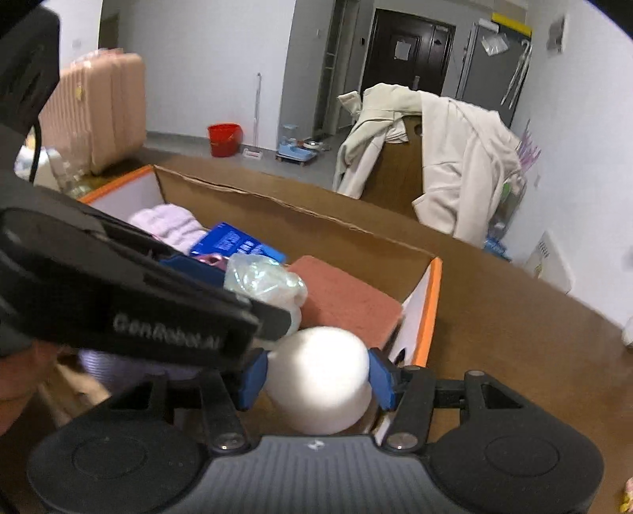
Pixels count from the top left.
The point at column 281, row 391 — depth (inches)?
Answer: It's about 4.9 inches away.
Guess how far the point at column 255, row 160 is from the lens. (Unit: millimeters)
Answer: It's about 2554 millimeters away.
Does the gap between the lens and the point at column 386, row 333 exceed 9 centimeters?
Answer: yes
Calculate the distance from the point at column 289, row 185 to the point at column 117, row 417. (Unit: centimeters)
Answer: About 43.3 centimeters.
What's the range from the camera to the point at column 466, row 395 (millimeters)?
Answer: About 76 millimeters.
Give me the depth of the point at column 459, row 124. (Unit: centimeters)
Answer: It's 69.7 centimeters away.
